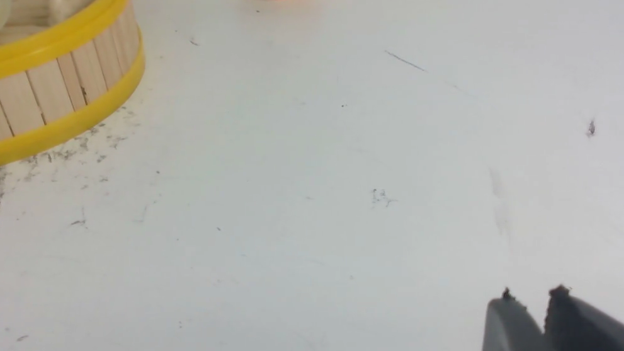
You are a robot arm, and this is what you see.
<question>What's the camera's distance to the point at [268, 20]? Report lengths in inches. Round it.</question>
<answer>Its depth is about 19 in.</answer>
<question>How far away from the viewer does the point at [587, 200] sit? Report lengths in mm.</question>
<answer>That's 314 mm.</answer>
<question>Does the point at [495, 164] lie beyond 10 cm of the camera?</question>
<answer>yep</answer>
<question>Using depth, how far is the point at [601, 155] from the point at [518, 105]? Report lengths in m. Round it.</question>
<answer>It comes to 0.06 m.</answer>
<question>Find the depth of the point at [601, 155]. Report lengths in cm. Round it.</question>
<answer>34 cm.</answer>
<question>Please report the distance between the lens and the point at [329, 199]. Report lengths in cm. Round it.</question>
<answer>I'd estimate 32 cm.</answer>
